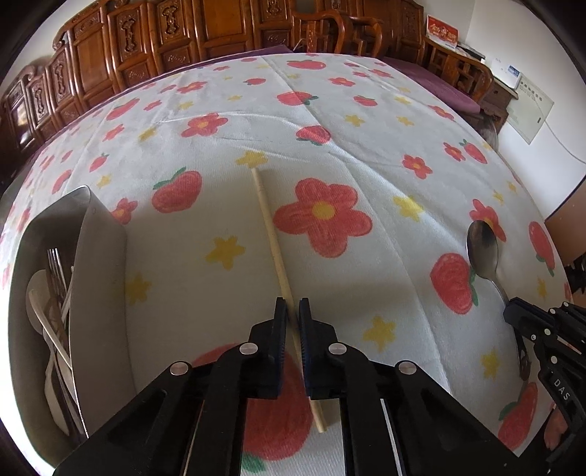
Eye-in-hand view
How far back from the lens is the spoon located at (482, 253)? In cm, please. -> Maybe 14.0 cm.
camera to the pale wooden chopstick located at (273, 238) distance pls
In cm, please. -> About 15.3 cm.
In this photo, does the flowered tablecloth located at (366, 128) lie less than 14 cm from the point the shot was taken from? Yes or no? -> no
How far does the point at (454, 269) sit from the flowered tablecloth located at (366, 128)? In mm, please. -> 178 mm or so.
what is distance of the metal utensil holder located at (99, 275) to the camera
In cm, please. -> Looks like 10.3 cm.
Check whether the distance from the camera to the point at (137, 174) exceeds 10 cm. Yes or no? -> yes
